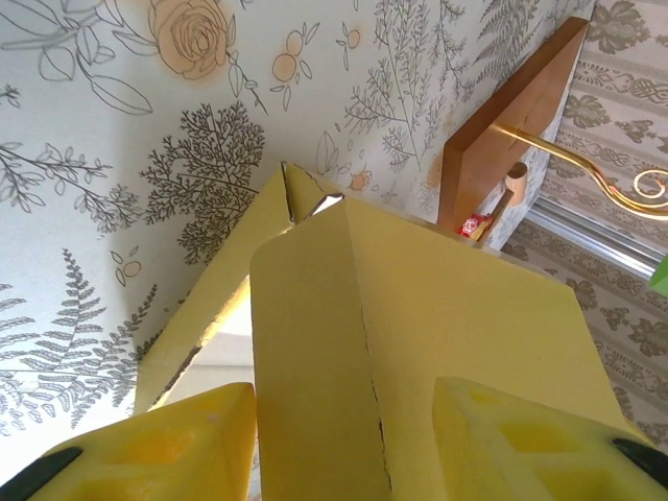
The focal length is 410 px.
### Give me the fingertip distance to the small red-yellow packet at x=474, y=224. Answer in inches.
15.5 in

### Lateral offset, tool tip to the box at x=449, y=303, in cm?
3.5 cm to the right

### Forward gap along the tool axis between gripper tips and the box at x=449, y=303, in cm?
4.3 cm

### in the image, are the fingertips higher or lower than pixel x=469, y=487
higher

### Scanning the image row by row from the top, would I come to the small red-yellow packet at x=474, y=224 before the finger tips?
yes

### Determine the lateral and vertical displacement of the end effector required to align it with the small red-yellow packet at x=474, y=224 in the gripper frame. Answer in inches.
5.9 in to the right, 3.9 in down

